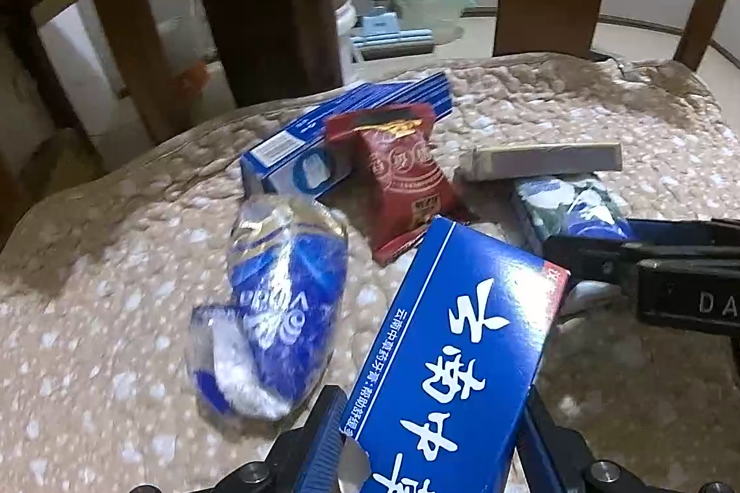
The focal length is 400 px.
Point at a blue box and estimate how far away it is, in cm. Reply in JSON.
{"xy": [437, 399], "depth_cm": 10.3}
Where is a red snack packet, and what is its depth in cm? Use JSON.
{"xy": [415, 189], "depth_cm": 19.5}
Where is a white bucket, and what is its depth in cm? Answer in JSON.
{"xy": [350, 10], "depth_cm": 64.6}
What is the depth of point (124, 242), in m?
0.21
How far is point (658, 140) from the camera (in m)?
0.28
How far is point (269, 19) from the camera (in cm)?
18.9
